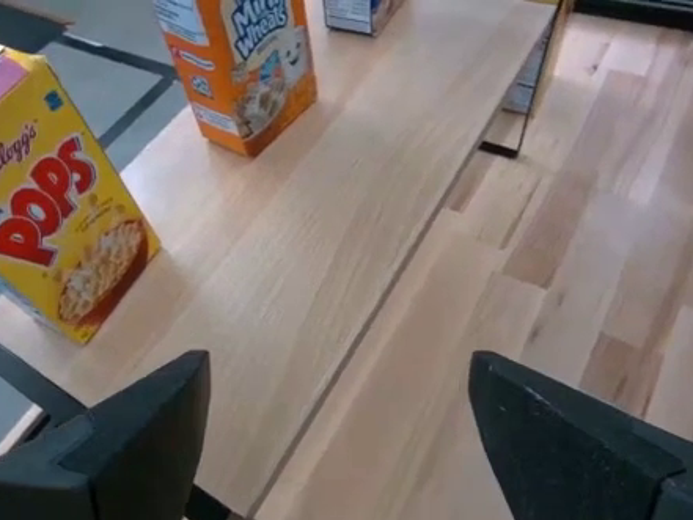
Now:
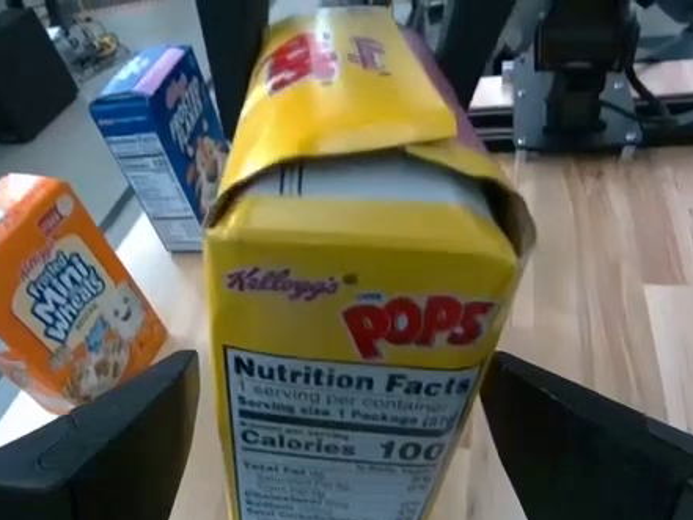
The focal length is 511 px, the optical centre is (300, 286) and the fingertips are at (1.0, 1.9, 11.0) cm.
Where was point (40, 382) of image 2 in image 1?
[216, 91]
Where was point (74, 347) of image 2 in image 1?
[251, 69]
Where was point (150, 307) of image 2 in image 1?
[312, 64]
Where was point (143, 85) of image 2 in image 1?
out of view
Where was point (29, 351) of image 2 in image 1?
[220, 54]
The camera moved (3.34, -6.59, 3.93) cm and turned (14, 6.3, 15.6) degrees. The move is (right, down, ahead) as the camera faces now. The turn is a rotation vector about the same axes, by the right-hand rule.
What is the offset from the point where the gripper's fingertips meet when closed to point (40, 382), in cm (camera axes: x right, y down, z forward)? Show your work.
Same point in image 1: (216, 91)
Lens distortion: small
Corrected for the turn = (216, 91) rotated by (-14, -6.3, -15.6) degrees = (132, 255)
Disparity in y = 255 − 382 = -127 px
Pixels from centre = 255 − 286 = -31 px
Depth = (focal length × move down − pixels from centre × move ahead) ÷ disparity = (511 × (-6.59) − (-31) × 3.93) ÷ (-127) = (-3367.49 − (-121.83)) ÷ (-127) = -3245.66 ÷ (-127) = 25.6 cm
Right of the camera ≈ -13.2 cm
Down from the camera ≈ 4.8 cm
From the fingertips = (right, down, depth) − fingertips = (-13.2, 4.8, 25.6) − (1.0, 1.9, 11.0) = (-14.2, 2.9, 14.6) cm
If I closed now, would that point be between the fingertips? no
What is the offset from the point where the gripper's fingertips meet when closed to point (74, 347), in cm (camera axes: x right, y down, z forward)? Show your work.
Same point in image 1: (251, 69)
Lens distortion: small
Corrected for the turn = (251, 69) rotated by (-14, -6.3, -15.6) degrees = (161, 228)
Disparity in y = 228 − 347 = -119 px
Pixels from centre = 228 − 286 = -58 px
Depth = (focal length × move down − pixels from centre × move ahead) ÷ disparity = (511 × (-6.59) − (-58) × 3.93) ÷ (-119) = (-3367.49 − (-227.94)) ÷ (-119) = -3139.55 ÷ (-119) = 26.4 cm
Right of the camera = (x − centre x) × depth ÷ focal length = (74 − 300) × 26.4 ÷ 511 = -11.7 cm
Down from the camera = (y − centre y) × depth ÷ focal length = (347 − 286) × 26.4 ÷ 511 = 3.2 cm
From the fingertips = (right, down, depth) − fingertips = (-11.7, 3.2, 26.4) − (1.0, 1.9, 11.0) = (-12.7, 1.3, 15.4) cm
If I closed now, would that point be between the fingertips? no
